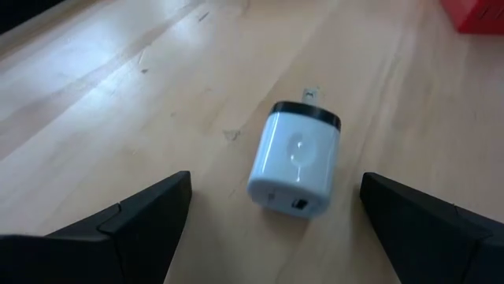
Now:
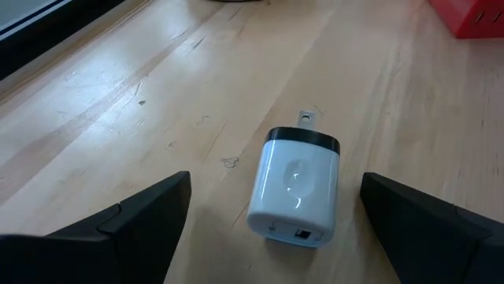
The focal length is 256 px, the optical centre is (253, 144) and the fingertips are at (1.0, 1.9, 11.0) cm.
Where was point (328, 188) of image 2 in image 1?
[327, 160]
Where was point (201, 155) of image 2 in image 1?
[202, 126]
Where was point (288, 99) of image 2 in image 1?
[291, 78]
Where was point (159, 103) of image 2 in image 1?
[161, 73]
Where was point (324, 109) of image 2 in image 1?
[325, 90]
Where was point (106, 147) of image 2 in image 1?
[107, 112]
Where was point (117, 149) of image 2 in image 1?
[118, 115]
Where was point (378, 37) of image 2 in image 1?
[382, 25]
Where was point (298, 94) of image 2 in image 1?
[301, 74]
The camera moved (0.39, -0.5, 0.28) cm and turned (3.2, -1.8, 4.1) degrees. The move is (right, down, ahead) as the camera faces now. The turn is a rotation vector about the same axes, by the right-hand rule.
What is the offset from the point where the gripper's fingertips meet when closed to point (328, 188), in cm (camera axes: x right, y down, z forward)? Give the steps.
Match in image 1: (327, 160)
Lens distortion: small
Corrected for the turn = (327, 160) rotated by (-3.2, 1.8, -4.1) degrees = (338, 169)
Disparity in y = 169 - 188 = -19 px
Pixels from centre = 169 - 144 = 25 px
Depth = (focal length * move down - pixels from centre * move ahead) / disparity = (256 * (-0.5) - 25 * 0.28) / (-19) = (-128 - 7) / (-19) = -135 / (-19) = 7.1 cm
Right of the camera = (x - centre x) * depth / focal length = (328 - 253) * 7.1 / 256 = 2.1 cm
Down from the camera = (y - centre y) * depth / focal length = (188 - 144) * 7.1 / 256 = 1.2 cm
From the fingertips = (right, down, depth) - fingertips = (2.1, 1.2, 7.1) - (1.0, 1.9, 11.0) = (1.1, -0.7, -3.9) cm
Between the fingers? no
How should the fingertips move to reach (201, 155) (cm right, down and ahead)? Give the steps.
Match in image 1: (202, 126)
Lens distortion: small
Corrected for the turn = (202, 126) rotated by (-3.2, 1.8, -4.1) degrees = (210, 144)
Disparity in y = 144 - 155 = -11 px
Pixels from centre = 144 - 144 = 0 px
Depth = (focal length * move down - pixels from centre * move ahead) / disparity = (256 * (-0.5) - 0 * 0.28) / (-11) = (-128 - 0) / (-11) = -128 / (-11) = 11.6 cm
Right of the camera = (x - centre x) * depth / focal length = (201 - 253) * 11.6 / 256 = -2.4 cm
Down from the camera = (y - centre y) * depth / focal length = (155 - 144) * 11.6 / 256 = 0.5 cm
From the fingertips = (right, down, depth) - fingertips = (-2.4, 0.5, 11.6) - (1.0, 1.9, 11.0) = (-3.4, -1.4, 0.6) cm
Between the fingers? maybe
